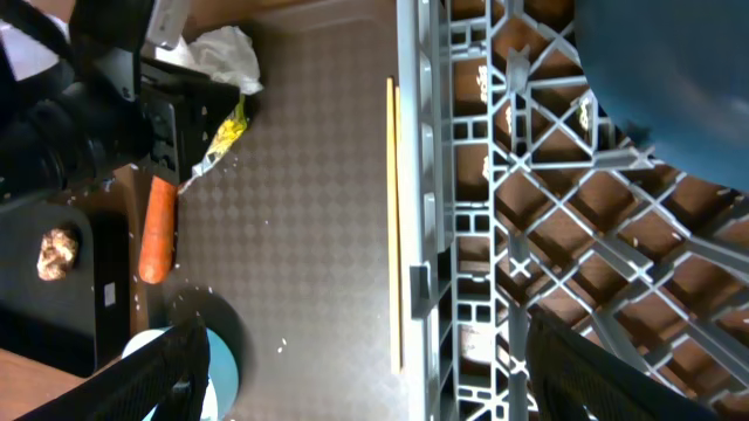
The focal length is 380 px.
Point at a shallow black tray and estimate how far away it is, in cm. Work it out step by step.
Location: (63, 316)
Endpoints: (64, 206), (64, 370)
Apparent size = 370 - 206 = 164 px
Physical size ≈ 18.7 cm
Depth = focal length × physical size / apparent size = 380 × 18.7 / 164 = 43.3 cm
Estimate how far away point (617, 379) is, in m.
0.064
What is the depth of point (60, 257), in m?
0.431
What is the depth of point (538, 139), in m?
0.253
